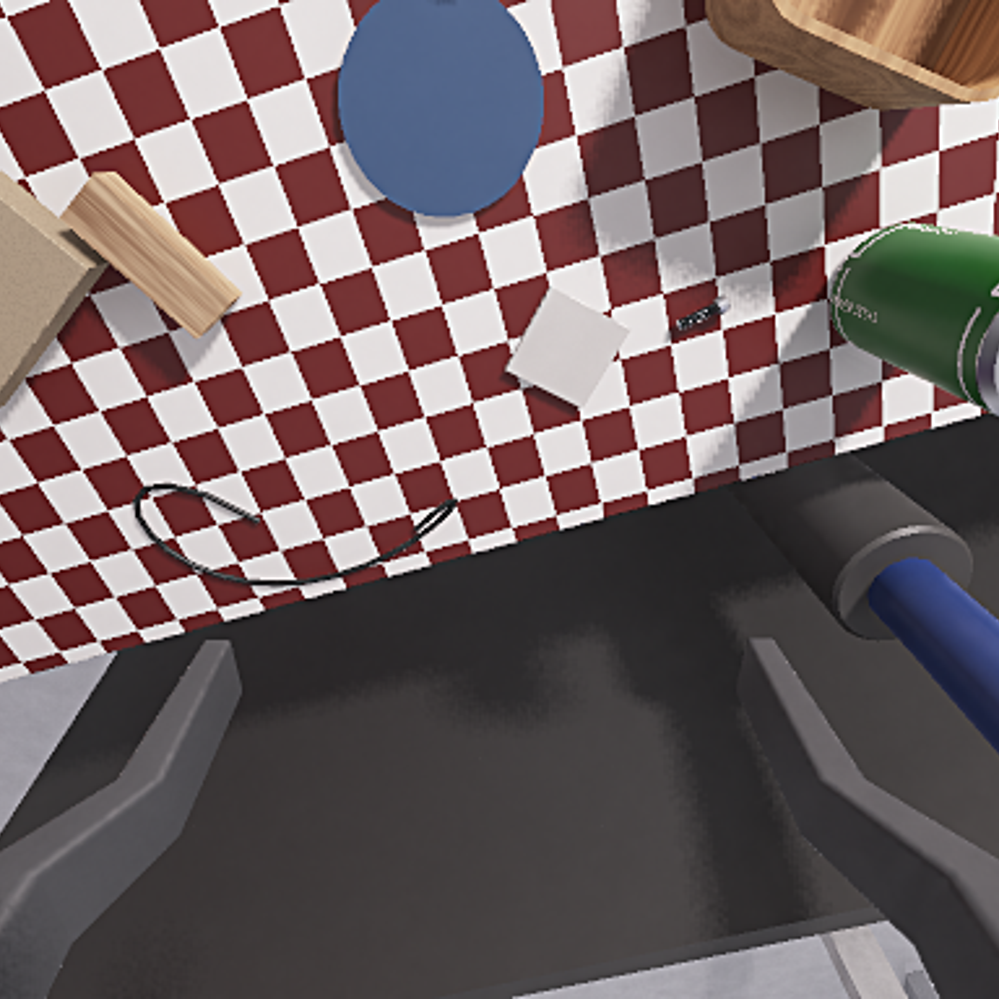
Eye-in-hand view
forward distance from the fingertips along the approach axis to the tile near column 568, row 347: 26.9 centimetres.
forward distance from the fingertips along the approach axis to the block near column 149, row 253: 24.2 centimetres.
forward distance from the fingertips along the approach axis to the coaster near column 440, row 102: 26.9 centimetres.
